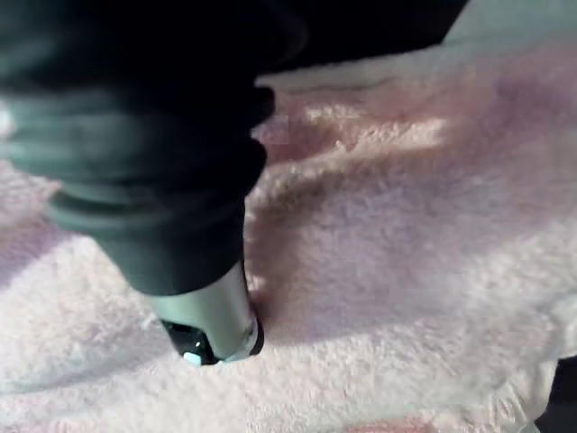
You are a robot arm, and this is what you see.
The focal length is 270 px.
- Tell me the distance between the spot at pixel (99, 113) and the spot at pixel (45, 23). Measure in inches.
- 1.0 inches.
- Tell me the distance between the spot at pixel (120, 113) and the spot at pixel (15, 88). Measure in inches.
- 1.2 inches.
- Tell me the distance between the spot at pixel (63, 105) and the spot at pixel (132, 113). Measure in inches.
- 0.8 inches.
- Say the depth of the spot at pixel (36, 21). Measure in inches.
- 2.8 inches.
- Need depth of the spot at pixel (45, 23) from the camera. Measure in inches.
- 2.8 inches.
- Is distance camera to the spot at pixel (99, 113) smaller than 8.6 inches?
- Yes.
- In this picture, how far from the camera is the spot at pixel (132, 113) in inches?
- 3.5 inches.
